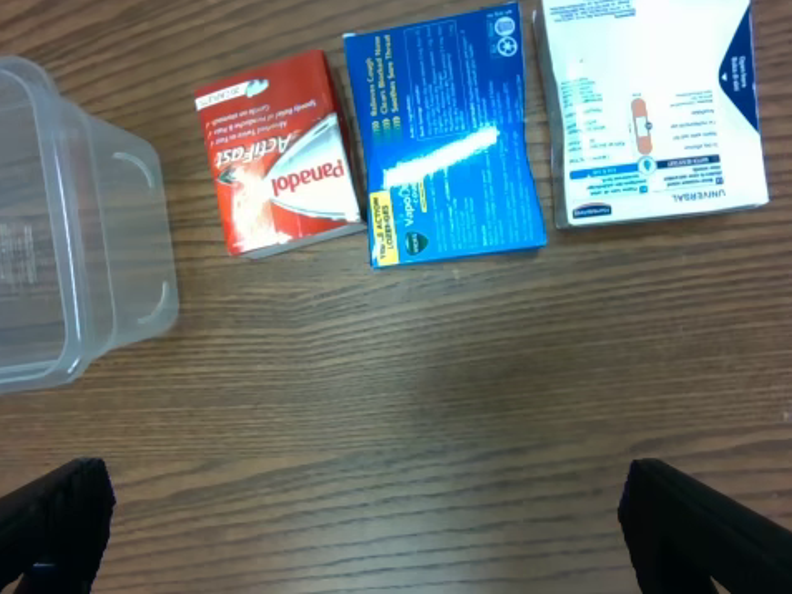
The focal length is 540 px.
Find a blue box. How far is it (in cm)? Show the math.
Pixel: (435, 70)
Edges: (364, 145), (524, 125)
Span in the image = sqrt((524 - 364)^2 + (145 - 125)^2) = 161 px
True span ≈ 7.3 cm
Depth = focal length * true span / span in the image = 540 * 7.3 / 161 = 24.5 cm
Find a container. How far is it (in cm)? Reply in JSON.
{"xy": [4, 267], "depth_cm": 33.1}
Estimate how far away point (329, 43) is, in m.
0.287
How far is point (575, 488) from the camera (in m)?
0.274
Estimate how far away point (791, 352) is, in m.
0.252
